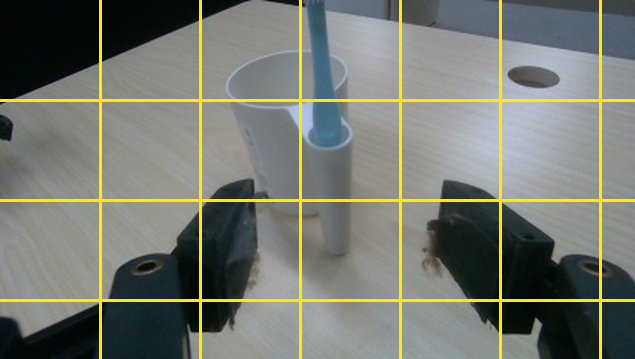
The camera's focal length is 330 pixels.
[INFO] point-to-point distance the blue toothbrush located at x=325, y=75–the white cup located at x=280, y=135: 6.2 cm.
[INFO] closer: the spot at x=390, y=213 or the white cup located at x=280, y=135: The white cup located at x=280, y=135.
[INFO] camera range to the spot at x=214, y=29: 55.9 cm.
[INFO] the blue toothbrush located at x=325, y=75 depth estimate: 13.1 cm.
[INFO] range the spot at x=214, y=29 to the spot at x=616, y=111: 55.8 cm.
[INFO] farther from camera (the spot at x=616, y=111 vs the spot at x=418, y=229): The spot at x=616, y=111.
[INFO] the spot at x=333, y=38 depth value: 48.3 cm.
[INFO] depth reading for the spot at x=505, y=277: 6.9 cm.
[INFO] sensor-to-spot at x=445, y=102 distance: 33.6 cm.
